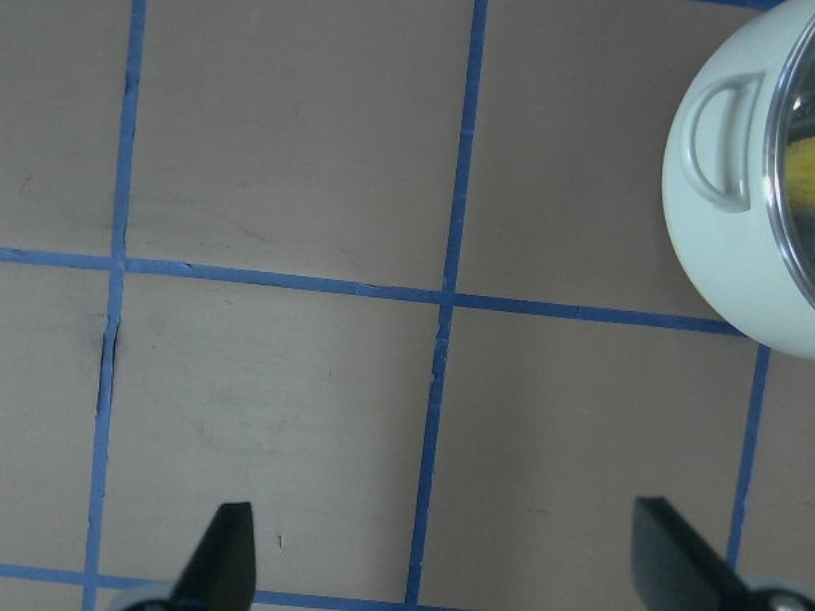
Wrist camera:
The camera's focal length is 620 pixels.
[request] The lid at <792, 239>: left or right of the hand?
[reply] Should be right.
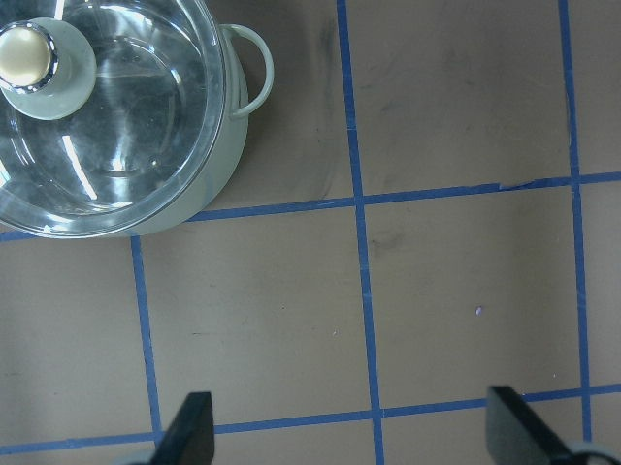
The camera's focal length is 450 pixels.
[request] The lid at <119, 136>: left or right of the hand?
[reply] Should be left.
